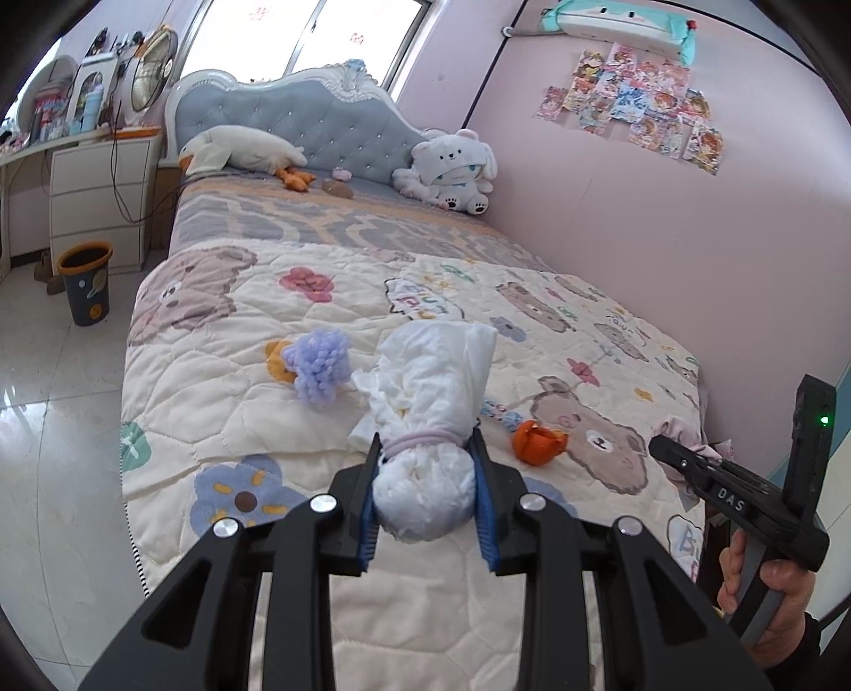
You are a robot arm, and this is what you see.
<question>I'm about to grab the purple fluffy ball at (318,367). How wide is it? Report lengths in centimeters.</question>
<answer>4.7</answer>
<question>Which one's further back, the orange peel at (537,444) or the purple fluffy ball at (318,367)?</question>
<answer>orange peel</answer>
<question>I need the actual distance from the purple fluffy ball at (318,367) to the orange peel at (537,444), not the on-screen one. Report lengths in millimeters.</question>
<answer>229</answer>
